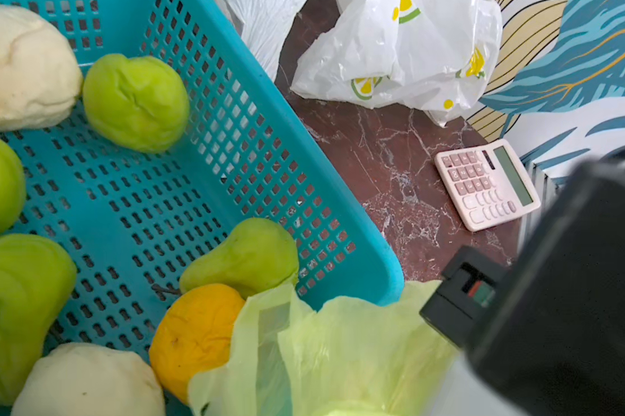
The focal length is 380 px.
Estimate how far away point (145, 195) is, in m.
0.318
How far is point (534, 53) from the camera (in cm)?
58.4
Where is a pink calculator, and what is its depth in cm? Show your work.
Position in the image: (483, 173)
Edges: (471, 147), (507, 221)
Span in pixels = √((507 - 471)² + (221 - 147)²) = 82 px
Actual span ≈ 11.8 cm
Depth = focal length · actual span / span in pixels = 380 · 11.8 / 82 = 54.7 cm
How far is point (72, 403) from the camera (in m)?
0.184
